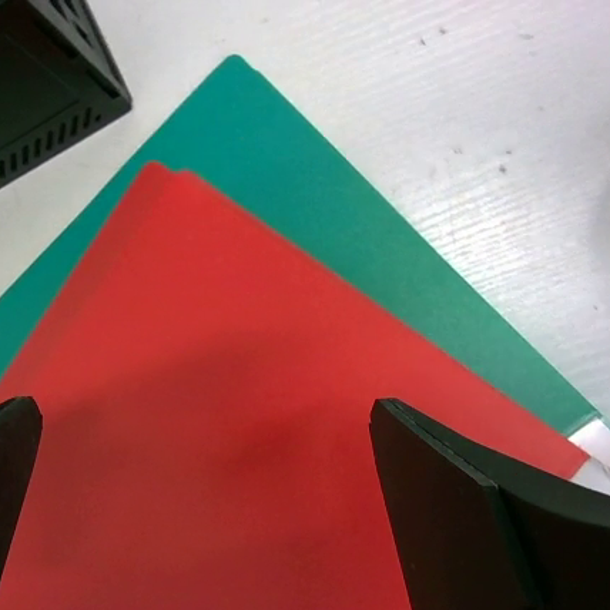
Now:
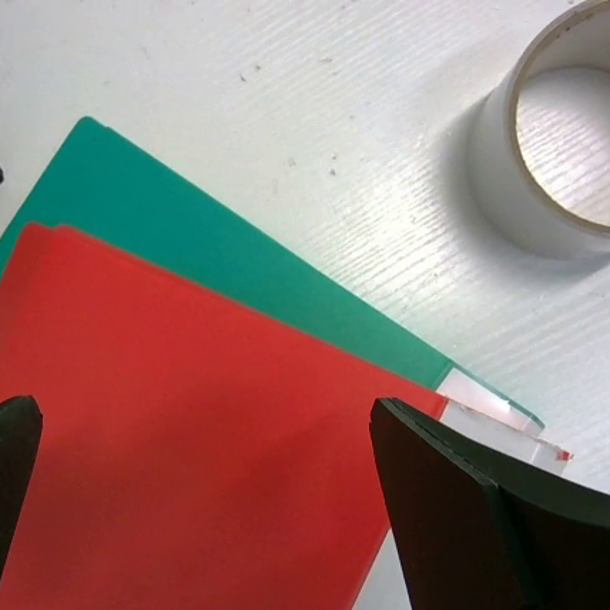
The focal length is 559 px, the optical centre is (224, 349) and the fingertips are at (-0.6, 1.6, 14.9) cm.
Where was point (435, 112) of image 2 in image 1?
out of view
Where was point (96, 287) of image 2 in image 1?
[210, 244]
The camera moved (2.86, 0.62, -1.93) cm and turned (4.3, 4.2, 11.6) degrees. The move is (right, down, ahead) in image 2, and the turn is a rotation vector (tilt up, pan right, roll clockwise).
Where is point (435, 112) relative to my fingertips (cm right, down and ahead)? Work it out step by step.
In image 1: out of view, so can't triangulate
Estimated depth ~ 23.5 cm
Right of the camera ~ 9.0 cm
Down from the camera ~ -10.1 cm
Offset = (right, down, depth) - fingertips = (9.0, -10.1, 23.5) - (-0.6, 1.6, 14.9) = (9.6, -11.7, 8.6) cm
Would closing now pinch that exact spot? no
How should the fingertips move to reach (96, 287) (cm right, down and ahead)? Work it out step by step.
In image 1: (210, 244)
Lens distortion: small
With the camera's turn undone = (210, 244) rotated by (-4.3, -4.2, -11.6) degrees = (153, 295)
Disparity in x = 153 - 96 = 57 px
Pixels from centre = 153 - 224 = -71 px
Depth = (focal length * move right - pixels from centre * move ahead) / disparity = (559 * 2.86 - (-71) * (-1.93)) / 57 = (1598.74 - 137.03) / 57 = 1461.71 / 57 = 25.6 cm
Right of the camera = (x - centre x) * depth / focal length = (96 - 224) * 25.6 / 559 = -5.9 cm
Down from the camera = (y - centre y) * depth / focal length = (287 - 349) * 25.6 / 559 = -2.8 cm
Offset = (right, down, depth) - fingertips = (-5.9, -2.8, 25.6) - (-0.6, 1.6, 14.9) = (-5.3, -4.4, 10.7) cm
Would closing now pinch that exact spot? no
